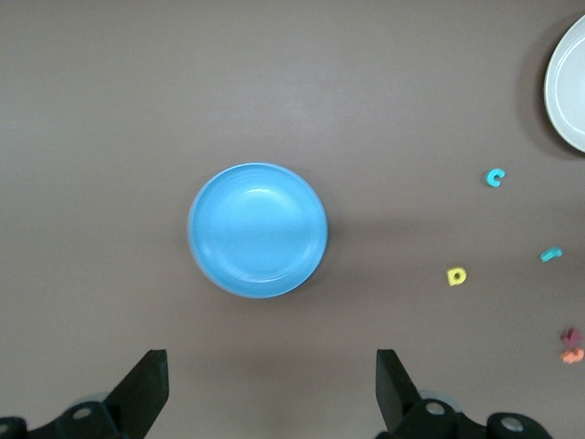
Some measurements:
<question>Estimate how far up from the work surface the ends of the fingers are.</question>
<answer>~370mm</answer>
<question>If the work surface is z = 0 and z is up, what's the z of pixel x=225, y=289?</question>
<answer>~23mm</answer>
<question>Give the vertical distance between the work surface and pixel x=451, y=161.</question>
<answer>~0mm</answer>
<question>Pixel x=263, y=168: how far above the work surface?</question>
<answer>~21mm</answer>
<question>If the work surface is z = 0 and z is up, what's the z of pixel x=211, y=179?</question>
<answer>~24mm</answer>
